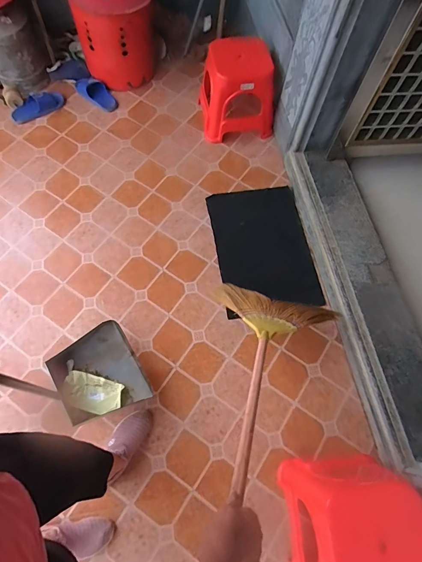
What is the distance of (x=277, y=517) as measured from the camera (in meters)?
1.088

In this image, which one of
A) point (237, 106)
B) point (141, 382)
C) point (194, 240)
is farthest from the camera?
point (237, 106)

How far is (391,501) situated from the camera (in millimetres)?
862

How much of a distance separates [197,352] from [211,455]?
347mm

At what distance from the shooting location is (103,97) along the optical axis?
1.728m

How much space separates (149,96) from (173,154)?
1.453 ft

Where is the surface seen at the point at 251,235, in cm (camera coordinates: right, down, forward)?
(18.2, -20.1, 151.1)

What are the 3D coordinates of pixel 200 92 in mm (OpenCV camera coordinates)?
(-54, -970, 1747)

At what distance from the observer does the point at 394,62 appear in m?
1.194

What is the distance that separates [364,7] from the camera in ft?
3.486

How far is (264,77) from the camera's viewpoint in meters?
1.558

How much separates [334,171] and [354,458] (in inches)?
45.34

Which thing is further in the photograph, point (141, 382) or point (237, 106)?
point (237, 106)

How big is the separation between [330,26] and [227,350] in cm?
118.2

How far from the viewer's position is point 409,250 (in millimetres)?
1519

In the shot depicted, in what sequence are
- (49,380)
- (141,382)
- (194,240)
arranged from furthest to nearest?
(194,240) → (49,380) → (141,382)

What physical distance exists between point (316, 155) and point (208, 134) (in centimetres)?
52.6

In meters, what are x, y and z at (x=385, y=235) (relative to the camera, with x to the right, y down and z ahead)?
(0.811, -0.210, 1.579)

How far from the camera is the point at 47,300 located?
1316mm

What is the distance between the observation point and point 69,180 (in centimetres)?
150.8

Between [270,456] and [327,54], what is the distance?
4.645ft

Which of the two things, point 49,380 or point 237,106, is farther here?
point 237,106

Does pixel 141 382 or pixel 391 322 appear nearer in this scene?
pixel 141 382
